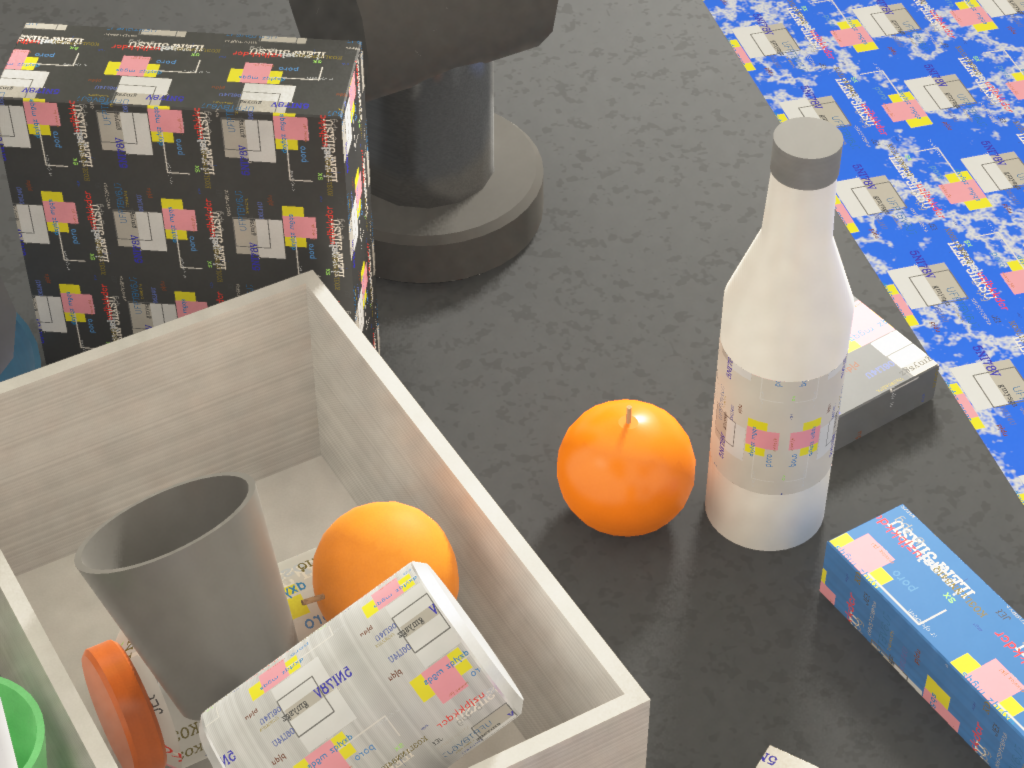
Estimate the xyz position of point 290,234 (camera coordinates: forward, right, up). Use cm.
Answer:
(101.0, -10.6, 7.2)

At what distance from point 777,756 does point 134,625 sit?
0.28m

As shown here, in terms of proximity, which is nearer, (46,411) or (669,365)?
(46,411)

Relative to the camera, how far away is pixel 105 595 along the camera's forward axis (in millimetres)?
839

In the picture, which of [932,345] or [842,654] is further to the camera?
[932,345]

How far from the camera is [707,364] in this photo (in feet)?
3.74

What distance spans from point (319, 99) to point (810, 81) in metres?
1.98

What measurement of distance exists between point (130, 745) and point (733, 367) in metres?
0.32

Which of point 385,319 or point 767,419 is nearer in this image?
point 767,419

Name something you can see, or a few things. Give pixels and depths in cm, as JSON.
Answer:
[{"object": "cup", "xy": [196, 589], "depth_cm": 82.9}]

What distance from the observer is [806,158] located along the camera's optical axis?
89.4 cm

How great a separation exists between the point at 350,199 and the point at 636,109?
35.3 cm

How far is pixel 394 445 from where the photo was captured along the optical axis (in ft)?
3.19

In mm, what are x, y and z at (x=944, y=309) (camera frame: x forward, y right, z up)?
(2524, 519, 89)

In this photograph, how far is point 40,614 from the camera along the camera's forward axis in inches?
39.69

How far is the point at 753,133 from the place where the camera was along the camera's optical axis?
4.237 feet

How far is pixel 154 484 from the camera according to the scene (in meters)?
1.04

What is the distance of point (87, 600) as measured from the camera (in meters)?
1.01
